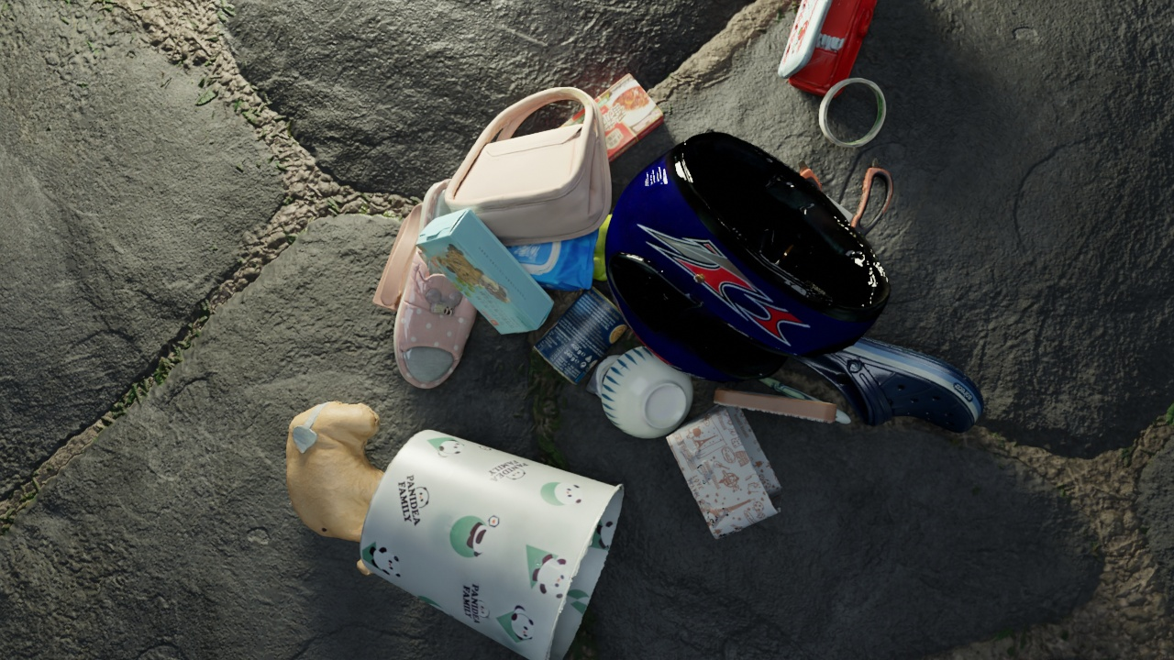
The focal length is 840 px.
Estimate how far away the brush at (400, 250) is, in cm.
110.9
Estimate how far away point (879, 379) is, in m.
0.97
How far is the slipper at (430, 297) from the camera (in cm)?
108.1
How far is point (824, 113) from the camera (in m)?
1.06
